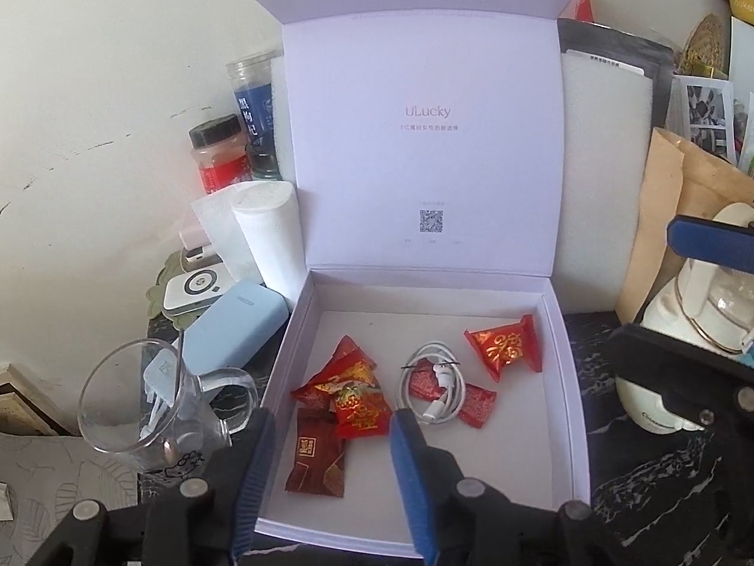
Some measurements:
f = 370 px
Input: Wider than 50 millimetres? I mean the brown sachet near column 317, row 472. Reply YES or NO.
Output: NO.
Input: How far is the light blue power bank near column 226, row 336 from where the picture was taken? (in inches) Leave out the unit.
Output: 13.2
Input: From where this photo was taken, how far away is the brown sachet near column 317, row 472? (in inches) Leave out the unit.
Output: 9.9
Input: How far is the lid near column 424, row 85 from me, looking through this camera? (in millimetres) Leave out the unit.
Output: 235
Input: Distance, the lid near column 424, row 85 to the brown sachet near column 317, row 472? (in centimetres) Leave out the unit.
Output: 29.8
